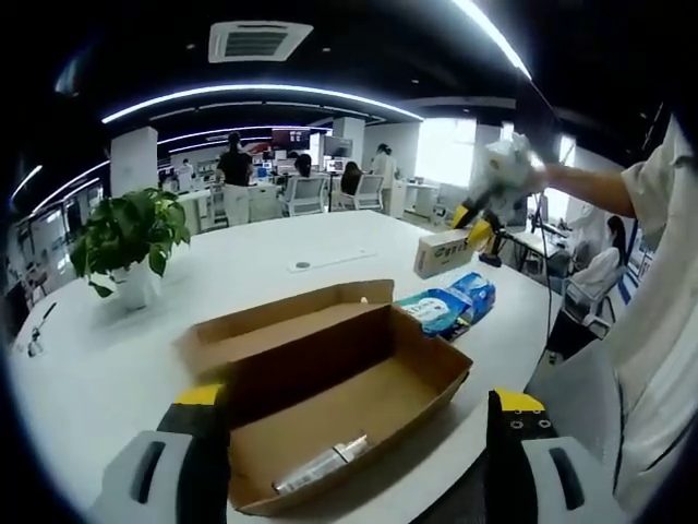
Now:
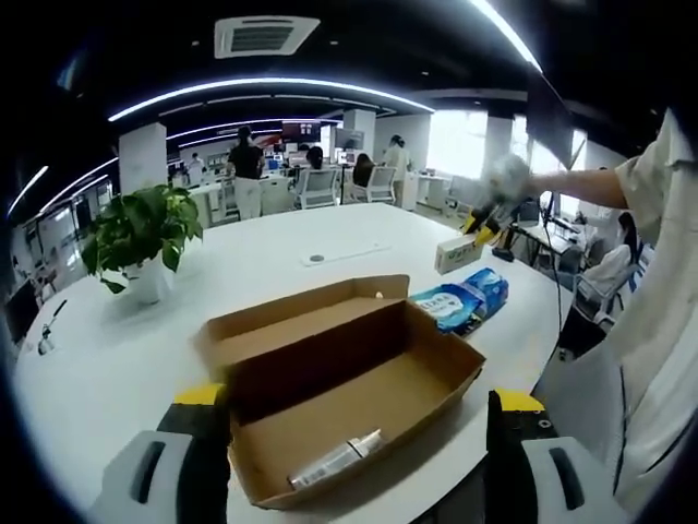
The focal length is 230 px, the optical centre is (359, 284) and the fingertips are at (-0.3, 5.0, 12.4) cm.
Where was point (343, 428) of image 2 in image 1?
[329, 433]
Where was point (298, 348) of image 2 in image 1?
[283, 353]
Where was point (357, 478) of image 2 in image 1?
[342, 485]
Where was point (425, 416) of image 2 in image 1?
[412, 420]
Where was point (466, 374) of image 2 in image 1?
[452, 378]
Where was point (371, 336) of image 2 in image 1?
[356, 341]
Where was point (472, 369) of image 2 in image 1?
[459, 372]
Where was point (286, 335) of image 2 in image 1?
[271, 340]
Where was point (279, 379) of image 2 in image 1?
[265, 383]
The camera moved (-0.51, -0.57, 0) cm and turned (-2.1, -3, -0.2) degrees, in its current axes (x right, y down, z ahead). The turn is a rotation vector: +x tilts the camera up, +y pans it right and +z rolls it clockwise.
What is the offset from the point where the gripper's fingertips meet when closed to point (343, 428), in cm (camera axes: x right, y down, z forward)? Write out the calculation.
Match in image 1: (329, 433)
Lens distortion: too large to triangulate
Estimated depth ≈ 24.7 cm
Right of the camera ≈ -2.0 cm
Down from the camera ≈ 18.0 cm
Offset = (right, down, depth) - fingertips = (-2.0, 18.0, 24.7) - (-0.3, 5.0, 12.4) = (-1.7, 13.0, 12.3) cm
If I closed now, would that point be between the fingertips? no
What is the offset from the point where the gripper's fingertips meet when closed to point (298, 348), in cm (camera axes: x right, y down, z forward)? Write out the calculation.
Match in image 1: (283, 353)
Lens distortion: small
Corrected for the turn = (283, 353) rotated by (2.1, 3, 0.2) degrees = (297, 343)
Shift in y = 343 - 348 = -5 px, too small to triangulate
Estimated depth ≈ 26.3 cm
Right of the camera ≈ -7.4 cm
Down from the camera ≈ 7.7 cm
Offset = (right, down, depth) - fingertips = (-7.4, 7.7, 26.3) - (-0.3, 5.0, 12.4) = (-7.1, 2.7, 13.9) cm
If I closed now, would that point be between the fingertips? no
